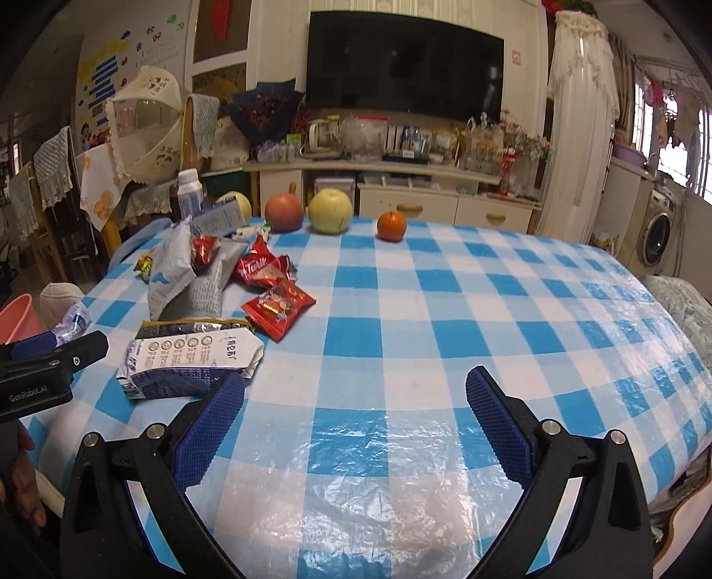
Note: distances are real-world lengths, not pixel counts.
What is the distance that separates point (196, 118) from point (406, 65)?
48.04 inches

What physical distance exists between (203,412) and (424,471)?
0.155m

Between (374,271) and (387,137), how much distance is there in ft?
4.279

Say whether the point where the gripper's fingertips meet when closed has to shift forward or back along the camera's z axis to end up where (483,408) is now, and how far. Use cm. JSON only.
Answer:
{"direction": "back", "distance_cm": 3.7}

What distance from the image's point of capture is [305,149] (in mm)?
1343

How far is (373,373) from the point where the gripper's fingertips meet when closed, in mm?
111

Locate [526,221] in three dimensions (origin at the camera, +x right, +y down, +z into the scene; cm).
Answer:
(107.9, -46.9, 147.6)

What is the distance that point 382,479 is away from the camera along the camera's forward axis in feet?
0.510

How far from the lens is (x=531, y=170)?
4.642 feet

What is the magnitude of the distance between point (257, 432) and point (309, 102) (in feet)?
5.619

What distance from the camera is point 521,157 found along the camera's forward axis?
1374 millimetres

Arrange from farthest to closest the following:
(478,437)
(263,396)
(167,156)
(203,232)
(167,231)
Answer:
(167,156) > (167,231) > (203,232) > (263,396) > (478,437)

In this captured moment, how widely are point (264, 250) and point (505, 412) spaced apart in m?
0.337

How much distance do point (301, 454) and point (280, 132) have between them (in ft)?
5.241

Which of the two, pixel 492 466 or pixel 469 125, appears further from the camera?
pixel 469 125

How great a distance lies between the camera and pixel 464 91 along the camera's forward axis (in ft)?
4.125

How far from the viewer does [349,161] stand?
4.298ft

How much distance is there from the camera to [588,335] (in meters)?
0.273

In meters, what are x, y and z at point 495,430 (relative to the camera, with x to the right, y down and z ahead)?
(0.048, 0.048, 0.079)

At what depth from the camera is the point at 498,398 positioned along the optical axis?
0.272 ft

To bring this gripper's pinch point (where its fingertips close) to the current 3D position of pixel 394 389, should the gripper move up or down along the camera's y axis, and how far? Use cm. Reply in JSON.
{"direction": "down", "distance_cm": 4.3}

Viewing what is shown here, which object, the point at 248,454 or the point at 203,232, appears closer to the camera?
the point at 248,454

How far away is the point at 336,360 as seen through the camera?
0.804ft

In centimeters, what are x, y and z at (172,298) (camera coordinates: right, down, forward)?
(-20.3, 0.4, 25.0)

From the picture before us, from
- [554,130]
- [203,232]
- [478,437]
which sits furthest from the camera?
[554,130]

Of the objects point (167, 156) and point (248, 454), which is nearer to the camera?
point (248, 454)

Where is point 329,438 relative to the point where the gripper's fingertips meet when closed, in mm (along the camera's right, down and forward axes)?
(-22, 68, 51)
